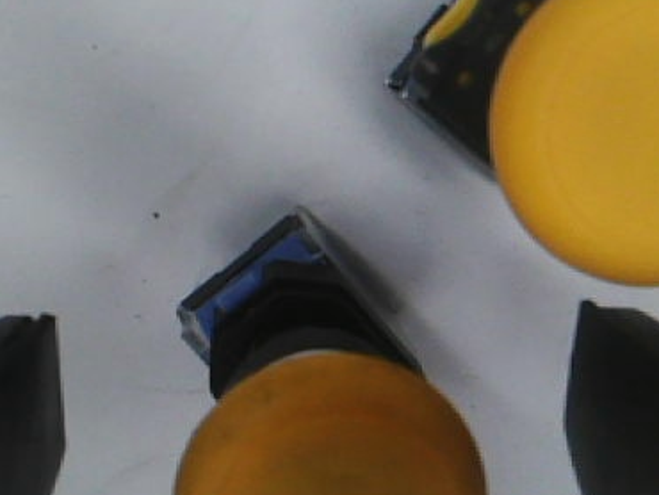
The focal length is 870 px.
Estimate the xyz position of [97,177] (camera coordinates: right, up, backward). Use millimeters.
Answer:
(-46, 14, -172)

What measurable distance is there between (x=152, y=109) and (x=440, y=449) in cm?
9.3

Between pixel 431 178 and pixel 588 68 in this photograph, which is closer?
pixel 588 68

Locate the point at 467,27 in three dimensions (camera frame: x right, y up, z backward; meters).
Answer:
(0.021, 0.034, -0.133)

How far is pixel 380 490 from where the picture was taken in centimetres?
10.9

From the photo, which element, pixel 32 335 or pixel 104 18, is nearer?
pixel 32 335

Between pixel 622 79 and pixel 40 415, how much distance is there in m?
0.081

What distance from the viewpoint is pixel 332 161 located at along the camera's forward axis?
0.576 feet

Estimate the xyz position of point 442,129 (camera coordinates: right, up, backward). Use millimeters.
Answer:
(19, 20, -144)

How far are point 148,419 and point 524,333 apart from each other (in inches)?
3.18

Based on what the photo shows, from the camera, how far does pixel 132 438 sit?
18.6 cm

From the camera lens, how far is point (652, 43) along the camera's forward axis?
0.099 m

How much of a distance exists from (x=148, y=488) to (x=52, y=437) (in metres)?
0.077

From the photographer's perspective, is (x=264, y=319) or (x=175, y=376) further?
(x=175, y=376)

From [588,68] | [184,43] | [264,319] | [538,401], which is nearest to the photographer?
[588,68]

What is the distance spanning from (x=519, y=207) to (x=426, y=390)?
1.00 inches

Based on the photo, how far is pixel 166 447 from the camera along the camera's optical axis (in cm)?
18.7

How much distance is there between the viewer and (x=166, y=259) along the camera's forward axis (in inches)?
7.00

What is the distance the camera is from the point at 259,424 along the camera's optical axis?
4.17 inches

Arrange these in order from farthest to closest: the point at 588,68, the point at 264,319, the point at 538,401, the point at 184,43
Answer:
the point at 538,401 → the point at 184,43 → the point at 264,319 → the point at 588,68

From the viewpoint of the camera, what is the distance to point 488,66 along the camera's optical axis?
5.30 inches

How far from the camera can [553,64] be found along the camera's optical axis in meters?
0.099
